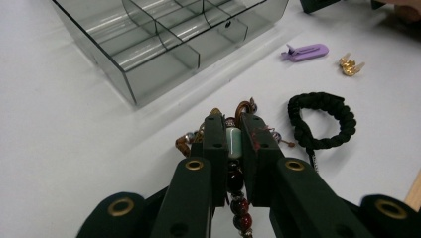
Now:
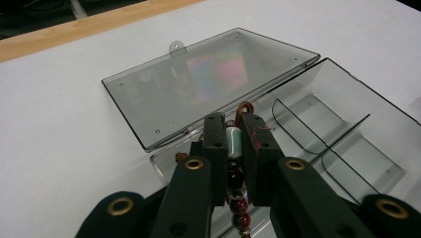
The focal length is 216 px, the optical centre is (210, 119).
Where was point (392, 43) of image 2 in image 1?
out of view
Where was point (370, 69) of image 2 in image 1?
out of view
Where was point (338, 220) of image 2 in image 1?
on the gripper
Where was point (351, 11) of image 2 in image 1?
out of view
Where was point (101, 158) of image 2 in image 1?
[22, 29]
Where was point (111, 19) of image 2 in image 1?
out of view
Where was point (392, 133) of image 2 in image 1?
out of view
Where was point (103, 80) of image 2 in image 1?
out of view
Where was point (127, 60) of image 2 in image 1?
out of view
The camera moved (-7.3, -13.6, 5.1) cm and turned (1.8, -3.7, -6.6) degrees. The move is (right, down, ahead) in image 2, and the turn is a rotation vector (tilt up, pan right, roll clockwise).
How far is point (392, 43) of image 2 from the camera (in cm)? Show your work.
Match in image 1: out of view, so can't triangulate
Estimated depth ≈ 29.8 cm
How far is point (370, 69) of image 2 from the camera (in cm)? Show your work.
Match in image 1: out of view, so can't triangulate
Estimated depth ≈ 26.4 cm
